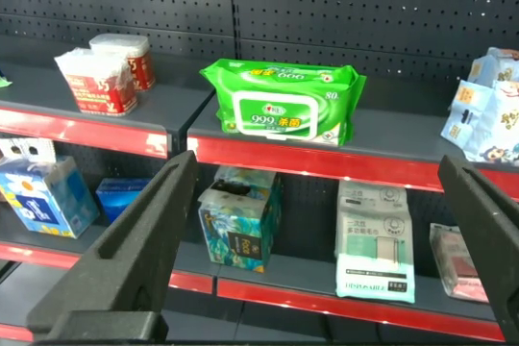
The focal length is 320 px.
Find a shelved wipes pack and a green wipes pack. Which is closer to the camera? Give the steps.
Shelved wipes pack: at (375, 274), depth ≈ 69.7 cm
Green wipes pack: at (287, 101), depth ≈ 40.9 cm
Comparison: 40.9 < 69.7
Closer to the camera: green wipes pack
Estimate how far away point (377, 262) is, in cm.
70.5
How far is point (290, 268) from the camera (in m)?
0.742
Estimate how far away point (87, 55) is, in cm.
45.1
